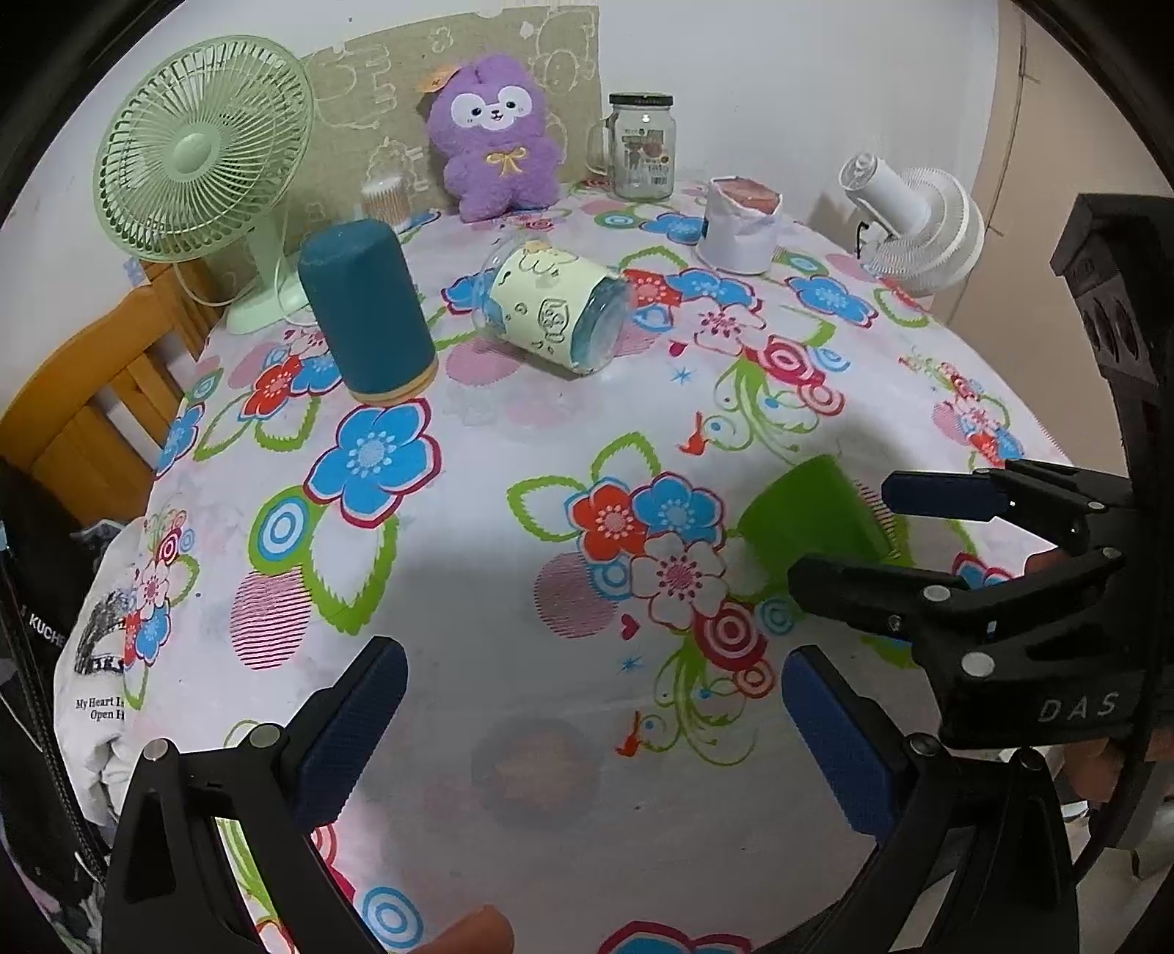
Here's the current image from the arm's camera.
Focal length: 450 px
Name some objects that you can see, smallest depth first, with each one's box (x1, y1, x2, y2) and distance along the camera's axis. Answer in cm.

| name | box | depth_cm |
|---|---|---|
| green cup | [738, 455, 894, 591] | 14.1 |
| teal cylindrical container | [299, 219, 437, 405] | 18.5 |
| clear jar with yellow label | [473, 238, 635, 374] | 21.2 |
| glass mason jar mug | [587, 93, 676, 201] | 37.8 |
| white tissue roll | [361, 174, 412, 230] | 39.4 |
| white tissue roll | [839, 153, 930, 236] | 46.4 |

